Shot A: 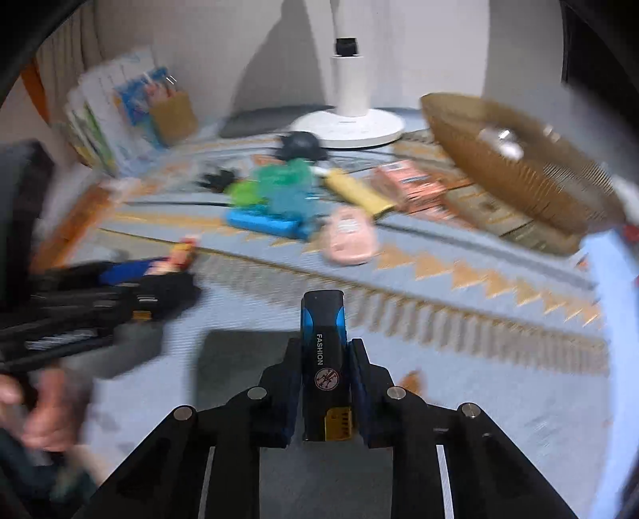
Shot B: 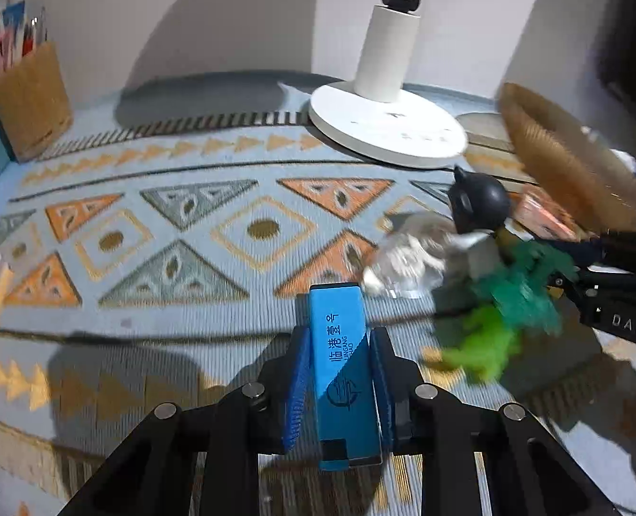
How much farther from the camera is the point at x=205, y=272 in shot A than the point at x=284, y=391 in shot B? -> 9.9 centimetres
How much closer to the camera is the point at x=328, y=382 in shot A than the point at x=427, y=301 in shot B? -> 5.1 centimetres
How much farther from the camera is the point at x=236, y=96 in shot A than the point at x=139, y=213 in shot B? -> 22.7 centimetres
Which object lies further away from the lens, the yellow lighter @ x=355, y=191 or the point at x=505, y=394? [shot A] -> the yellow lighter @ x=355, y=191
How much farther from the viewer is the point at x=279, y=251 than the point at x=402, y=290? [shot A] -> 3.1 centimetres
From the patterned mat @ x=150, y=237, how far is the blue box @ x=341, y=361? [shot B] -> 12.9 centimetres
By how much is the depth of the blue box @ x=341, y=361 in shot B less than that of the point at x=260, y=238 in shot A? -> 8.1 centimetres
